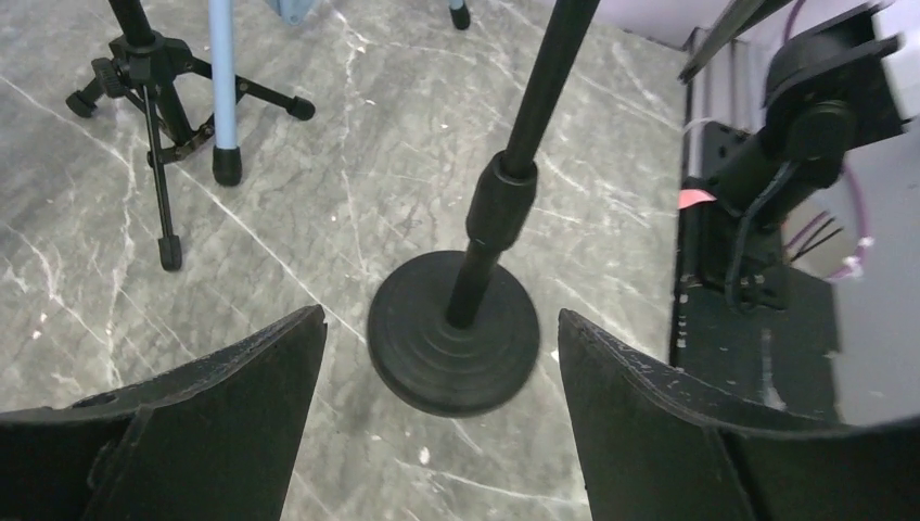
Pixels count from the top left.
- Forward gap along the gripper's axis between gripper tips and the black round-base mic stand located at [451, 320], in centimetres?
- 7.1 centimetres in the pointing direction.
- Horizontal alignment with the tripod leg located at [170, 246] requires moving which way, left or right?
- Going by the photo, left.
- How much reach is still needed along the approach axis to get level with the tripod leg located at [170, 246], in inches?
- Something like 4.1 inches.
